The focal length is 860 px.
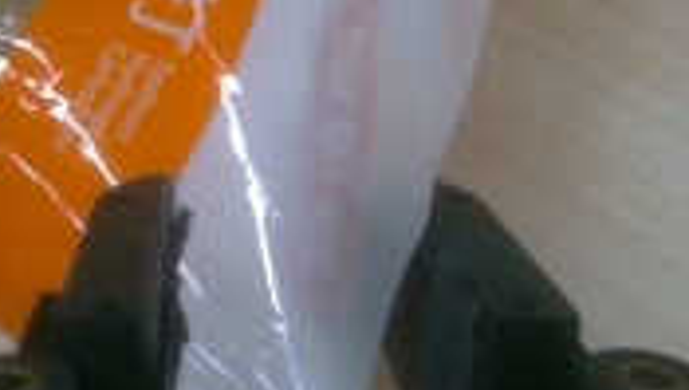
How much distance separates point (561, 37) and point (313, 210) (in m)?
0.056

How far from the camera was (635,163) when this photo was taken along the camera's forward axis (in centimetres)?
12.3

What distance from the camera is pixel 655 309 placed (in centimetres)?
11.8

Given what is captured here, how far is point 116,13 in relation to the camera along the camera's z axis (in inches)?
5.15

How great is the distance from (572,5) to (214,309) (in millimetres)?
72

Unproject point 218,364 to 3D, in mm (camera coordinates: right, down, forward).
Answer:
(-14, 18, 92)

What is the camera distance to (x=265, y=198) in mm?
95

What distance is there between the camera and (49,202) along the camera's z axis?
11.0 centimetres

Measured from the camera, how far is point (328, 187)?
94 mm

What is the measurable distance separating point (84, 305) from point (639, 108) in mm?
83

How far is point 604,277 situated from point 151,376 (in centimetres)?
6.9

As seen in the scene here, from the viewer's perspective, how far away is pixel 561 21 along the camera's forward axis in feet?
0.428

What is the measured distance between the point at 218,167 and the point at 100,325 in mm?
30

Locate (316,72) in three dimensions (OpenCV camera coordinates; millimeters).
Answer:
(-3, -14, 96)

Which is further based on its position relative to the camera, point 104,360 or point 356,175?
point 356,175

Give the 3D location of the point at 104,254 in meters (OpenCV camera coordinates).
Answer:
(-0.024, 0.006, 0.083)

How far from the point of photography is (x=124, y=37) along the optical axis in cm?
12.9

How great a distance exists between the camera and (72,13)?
0.133 meters
